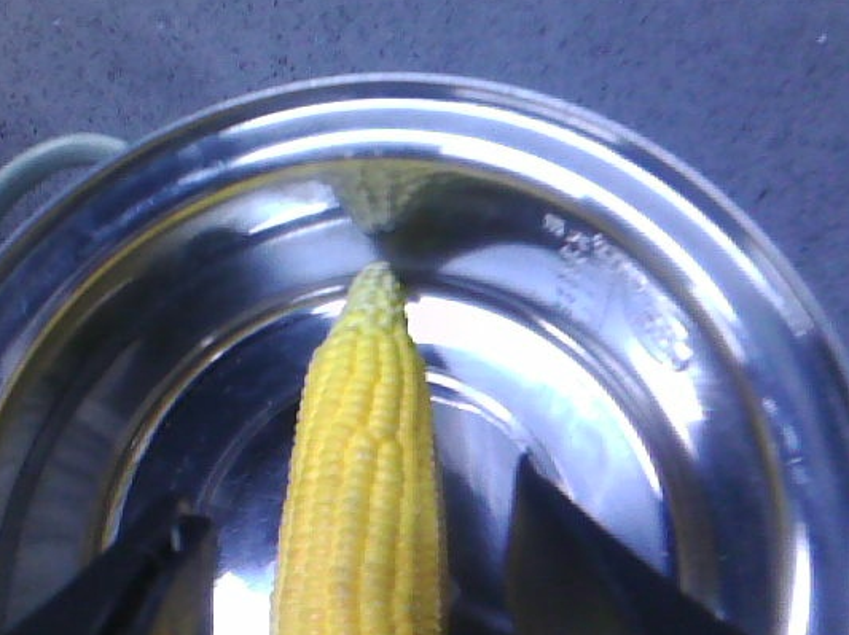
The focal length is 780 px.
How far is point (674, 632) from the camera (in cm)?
7.5
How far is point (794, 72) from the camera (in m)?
0.361
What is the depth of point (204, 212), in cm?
23.7
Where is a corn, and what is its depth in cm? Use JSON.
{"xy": [356, 621], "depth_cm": 20.5}
